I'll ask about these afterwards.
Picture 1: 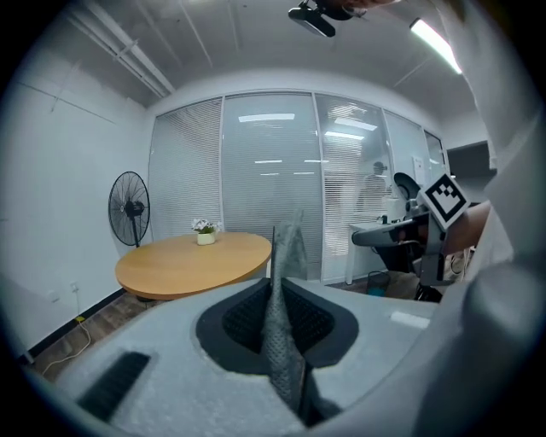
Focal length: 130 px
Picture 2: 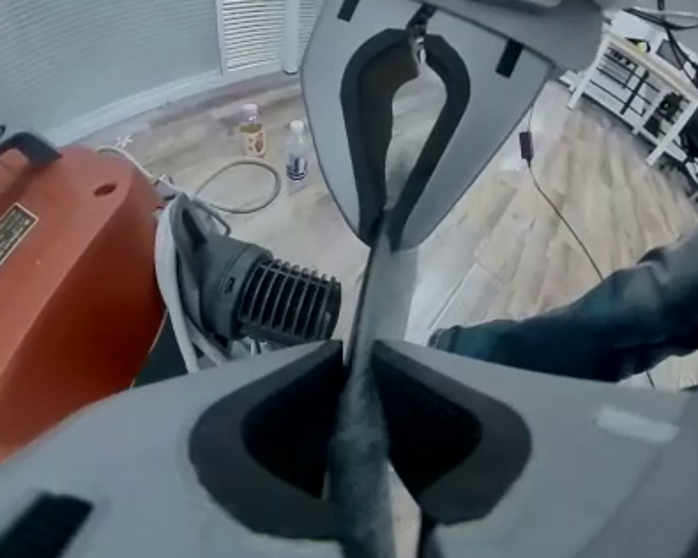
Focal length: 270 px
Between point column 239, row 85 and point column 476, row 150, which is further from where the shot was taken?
point column 239, row 85
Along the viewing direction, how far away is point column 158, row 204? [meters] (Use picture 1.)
1.32m
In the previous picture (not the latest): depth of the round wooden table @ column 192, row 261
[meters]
0.56m
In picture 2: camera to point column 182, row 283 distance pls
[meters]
0.13m
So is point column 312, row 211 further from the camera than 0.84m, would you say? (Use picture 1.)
yes
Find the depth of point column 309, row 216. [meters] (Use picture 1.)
1.35m
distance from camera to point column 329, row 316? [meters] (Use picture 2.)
0.15m
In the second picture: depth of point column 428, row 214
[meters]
0.11m
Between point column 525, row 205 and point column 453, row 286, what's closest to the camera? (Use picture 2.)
point column 453, row 286
